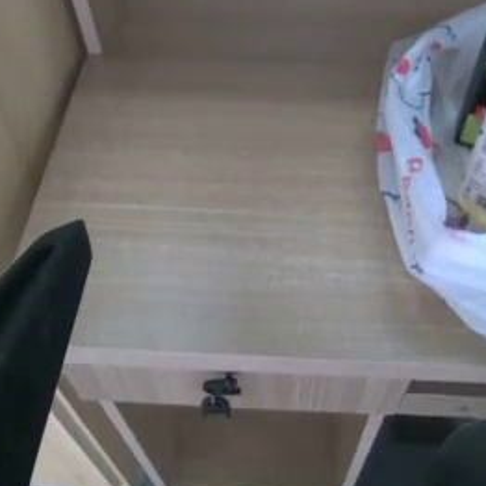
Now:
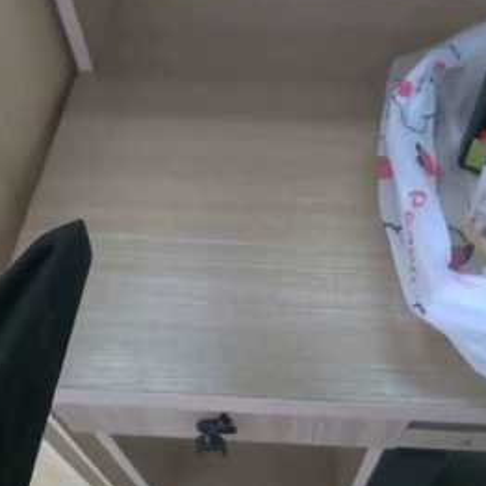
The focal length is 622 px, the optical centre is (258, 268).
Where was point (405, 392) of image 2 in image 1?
[404, 351]
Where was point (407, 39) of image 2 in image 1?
[404, 25]
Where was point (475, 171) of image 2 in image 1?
[470, 145]
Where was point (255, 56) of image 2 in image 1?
[258, 40]
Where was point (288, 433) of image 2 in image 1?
[291, 398]
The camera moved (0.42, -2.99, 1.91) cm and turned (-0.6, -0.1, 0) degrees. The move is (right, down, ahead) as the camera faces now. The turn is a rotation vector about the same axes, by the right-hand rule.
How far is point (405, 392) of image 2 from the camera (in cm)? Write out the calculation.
In image 1: (404, 351)
Lens distortion: small
Corrected for the turn = (404, 351) rotated by (0.6, 0.1, 0) degrees = (405, 344)
Parallax in y = 344 - 392 = -48 px
Pixels from centre = 344 - 268 = 76 px
Depth = (focal length * move down - pixels from centre * move ahead) / parallax = (622 * (-2.99) - 76 * 1.91) / (-48) = (-1859.78 - 145.16) / (-48) = -2004.94 / (-48) = 41.8 cm
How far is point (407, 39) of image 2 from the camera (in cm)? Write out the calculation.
In image 1: (404, 25)
Lens distortion: small
Corrected for the turn = (404, 25) rotated by (0.6, 0.1, 0) degrees = (406, 17)
Parallax in y = 17 - 39 = -22 px
Pixels from centre = 17 - 268 = -251 px
Depth = (focal length * move down - pixels from centre * move ahead) / parallax = (622 * (-2.99) - (-251) * 1.91) / (-22) = (-1859.78 - (-479.41)) / (-22) = -1380.37 / (-22) = 62.7 cm
